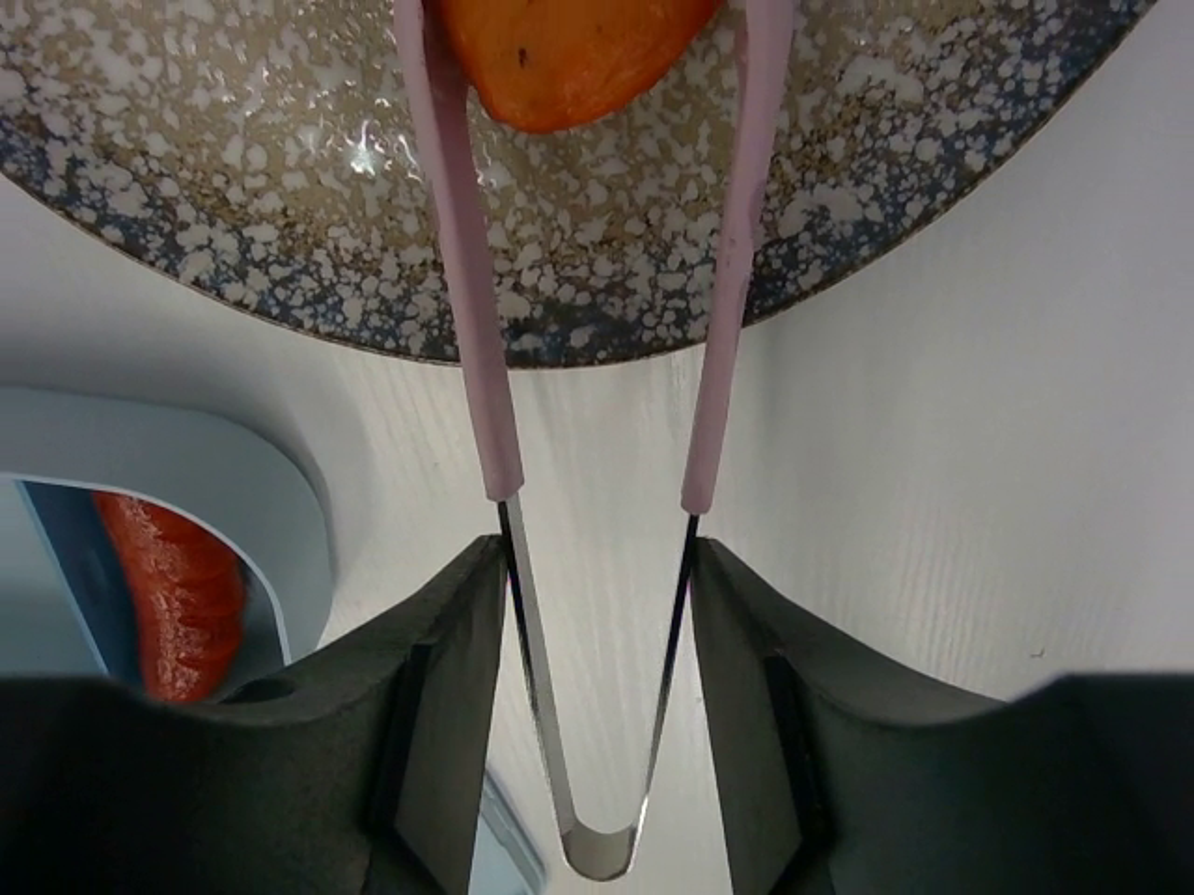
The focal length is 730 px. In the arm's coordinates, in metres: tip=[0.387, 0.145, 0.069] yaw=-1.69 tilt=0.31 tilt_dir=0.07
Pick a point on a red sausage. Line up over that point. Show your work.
Red sausage: at (180, 569)
Spot straight below the gripper: (611, 408)
Gap right in the picture ≈ -0.119 m
Gap up in the picture ≈ -0.037 m
Picture right, in the arm's axes = (cos(yaw), sin(yaw)) = (cos(-1.69), sin(-1.69)) = (-0.119, -0.993)
Picture up, in the arm's axes = (-sin(yaw), cos(yaw)) = (0.993, -0.119)
Move = gap right × picture right + gap up × picture up = -0.119 × (-0.119, -0.993) + (-0.037) × (0.993, -0.119) = (-0.023, 0.123) m
Goal = tip + move = (0.387, 0.145) + (-0.023, 0.123) = (0.364, 0.268) m
Distance to move = √((-0.023)² + 0.123²) = 0.125 m
Lined up to begin with (within 0.02 m)? 0.125 ≥ 0.02, so no
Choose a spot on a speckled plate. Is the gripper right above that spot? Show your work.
Speckled plate: at (226, 138)
Spot straight below the gripper: (611, 408)
Gap right in the picture ≈ -0.082 m
Gap up in the picture ≈ 0.071 m
Picture right, in the arm's axes = (cos(yaw), sin(yaw)) = (cos(-1.69), sin(-1.69)) = (-0.119, -0.993)
Picture up, in the arm's axes = (-sin(yaw), cos(yaw)) = (0.993, -0.119)
Move = gap right × picture right + gap up × picture up = -0.082 × (-0.119, -0.993) + 0.071 × (0.993, -0.119) = (0.080, 0.073) m
Goal = tip + move = (0.387, 0.145) + (0.080, 0.073) = (0.467, 0.218) m
Distance to move = √(0.080² + 0.073²) = 0.108 m
Lined up (within 0.02 m)? 0.108 ≥ 0.02, so no
